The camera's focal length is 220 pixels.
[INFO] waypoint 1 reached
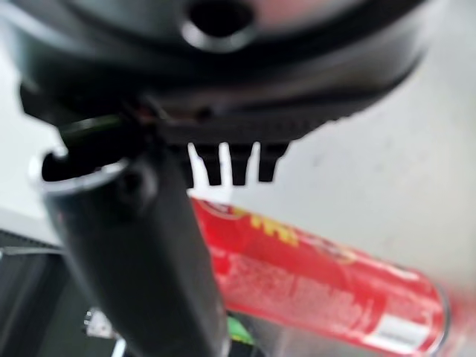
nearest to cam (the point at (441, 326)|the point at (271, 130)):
The point at (271, 130).
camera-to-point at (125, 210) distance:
5.2 cm.
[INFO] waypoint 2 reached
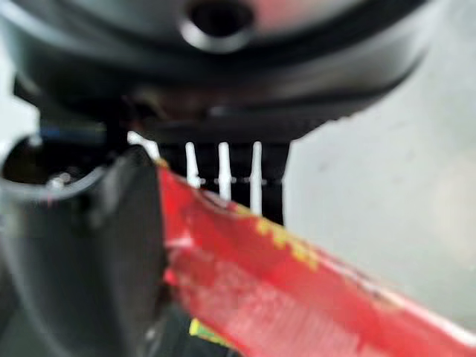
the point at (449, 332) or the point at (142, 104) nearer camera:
The point at (142, 104).
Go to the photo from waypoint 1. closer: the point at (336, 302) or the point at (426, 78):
The point at (336, 302).
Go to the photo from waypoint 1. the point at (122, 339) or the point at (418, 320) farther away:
The point at (418, 320).
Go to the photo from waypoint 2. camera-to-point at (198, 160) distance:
10.1 cm.
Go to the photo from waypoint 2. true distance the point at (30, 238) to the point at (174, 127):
4.4 cm.
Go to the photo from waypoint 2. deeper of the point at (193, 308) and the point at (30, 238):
The point at (193, 308).
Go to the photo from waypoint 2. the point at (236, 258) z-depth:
8.1 cm.
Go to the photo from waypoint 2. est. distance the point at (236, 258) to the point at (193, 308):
2.3 cm.
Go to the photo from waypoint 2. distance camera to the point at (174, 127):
6.8 cm.
